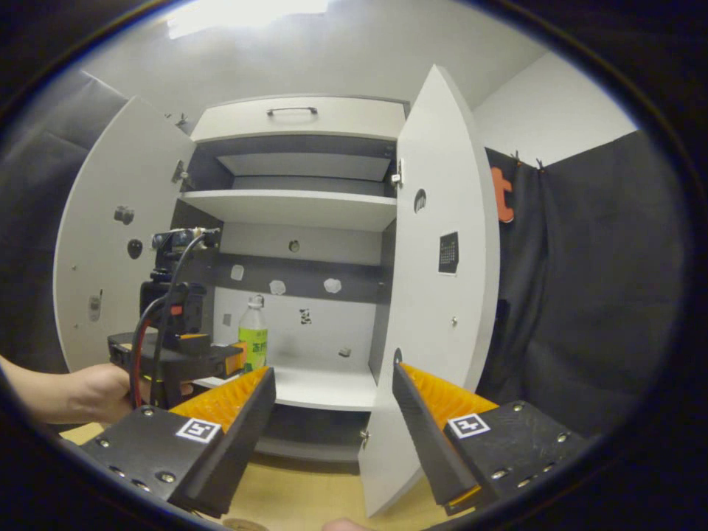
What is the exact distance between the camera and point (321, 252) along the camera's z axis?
0.700 m

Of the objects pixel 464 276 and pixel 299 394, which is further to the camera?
pixel 299 394

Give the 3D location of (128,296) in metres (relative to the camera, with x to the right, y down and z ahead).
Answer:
(-0.382, 0.057, 0.263)

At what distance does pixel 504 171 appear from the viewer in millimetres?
848

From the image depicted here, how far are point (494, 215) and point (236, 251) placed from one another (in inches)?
28.05

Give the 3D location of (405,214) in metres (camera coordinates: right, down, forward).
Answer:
(0.085, -0.092, 0.370)

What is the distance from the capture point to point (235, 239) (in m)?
0.685

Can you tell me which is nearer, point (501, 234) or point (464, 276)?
point (464, 276)

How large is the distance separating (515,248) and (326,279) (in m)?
0.784

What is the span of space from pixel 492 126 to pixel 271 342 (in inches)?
82.22

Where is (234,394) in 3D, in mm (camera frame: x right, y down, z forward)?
(-60, 76, 94)

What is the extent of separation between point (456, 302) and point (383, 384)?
10.74 inches

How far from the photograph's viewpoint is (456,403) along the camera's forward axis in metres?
0.086

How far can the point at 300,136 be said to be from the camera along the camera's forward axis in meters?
0.428

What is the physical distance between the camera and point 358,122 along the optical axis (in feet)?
1.394

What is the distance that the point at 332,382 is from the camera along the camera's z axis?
52.4 cm

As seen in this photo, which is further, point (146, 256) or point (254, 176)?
point (254, 176)

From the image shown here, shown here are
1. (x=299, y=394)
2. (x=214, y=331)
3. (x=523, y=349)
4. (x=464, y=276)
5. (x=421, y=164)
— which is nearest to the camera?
(x=464, y=276)

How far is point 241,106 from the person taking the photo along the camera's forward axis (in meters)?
0.407

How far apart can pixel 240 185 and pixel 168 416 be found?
2.576ft

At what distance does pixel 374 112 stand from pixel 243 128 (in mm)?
296

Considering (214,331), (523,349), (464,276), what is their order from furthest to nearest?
(523,349)
(214,331)
(464,276)

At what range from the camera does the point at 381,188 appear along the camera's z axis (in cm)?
70.6
